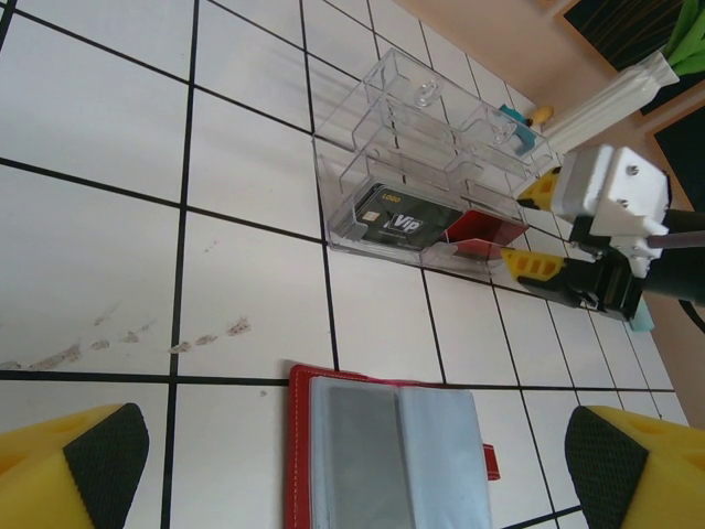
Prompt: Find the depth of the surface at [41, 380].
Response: 178 mm

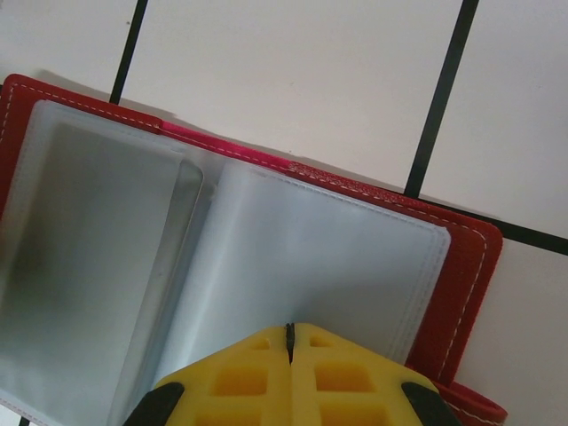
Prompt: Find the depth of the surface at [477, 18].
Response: 92 mm

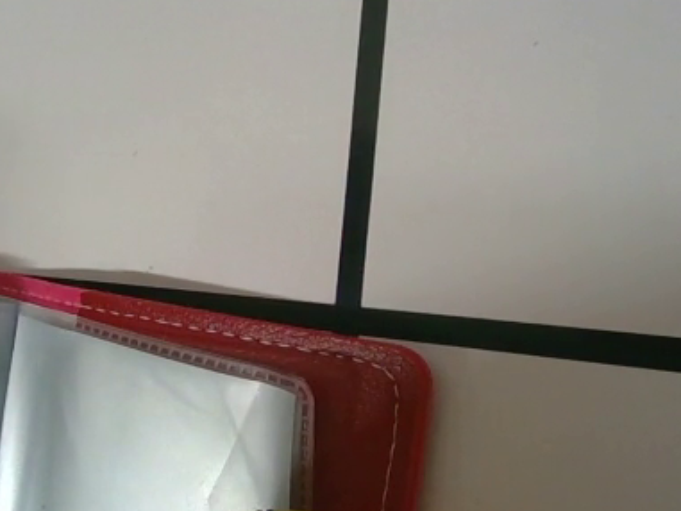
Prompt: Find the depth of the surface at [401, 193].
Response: 99 mm

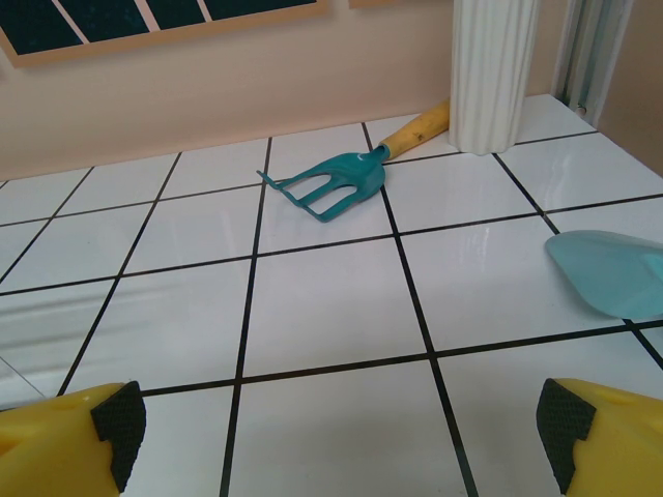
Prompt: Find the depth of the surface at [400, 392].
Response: 192 mm

